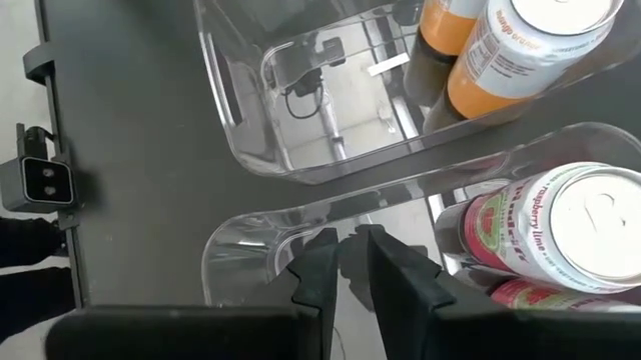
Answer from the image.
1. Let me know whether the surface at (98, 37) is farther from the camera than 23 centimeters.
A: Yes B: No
A
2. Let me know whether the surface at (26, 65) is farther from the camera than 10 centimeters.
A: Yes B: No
A
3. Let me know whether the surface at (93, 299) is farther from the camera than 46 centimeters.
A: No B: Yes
A
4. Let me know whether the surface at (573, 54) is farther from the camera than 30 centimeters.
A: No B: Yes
A
